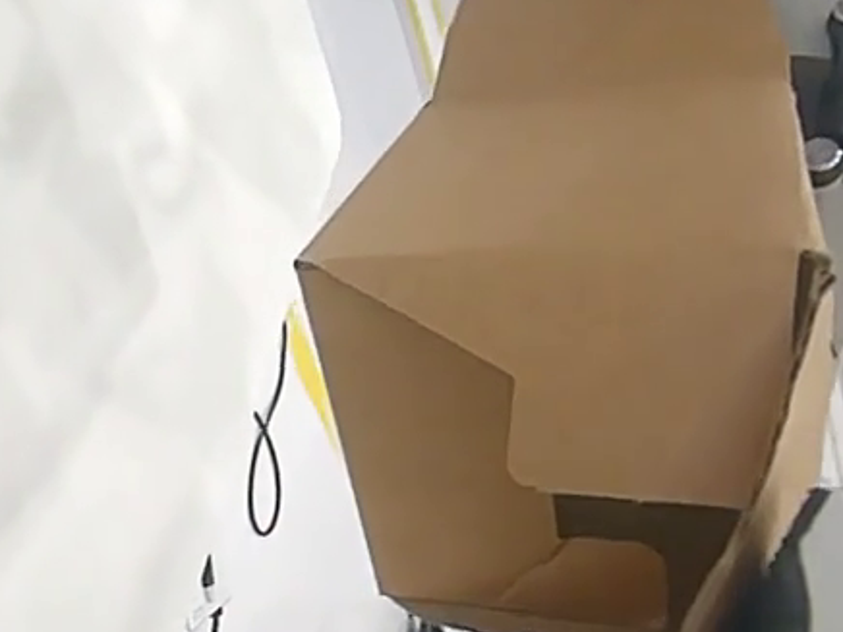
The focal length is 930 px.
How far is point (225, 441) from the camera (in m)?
0.468
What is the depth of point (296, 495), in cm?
199.5
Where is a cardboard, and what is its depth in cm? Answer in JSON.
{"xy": [565, 304], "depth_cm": 13.2}
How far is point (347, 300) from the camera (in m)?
0.147
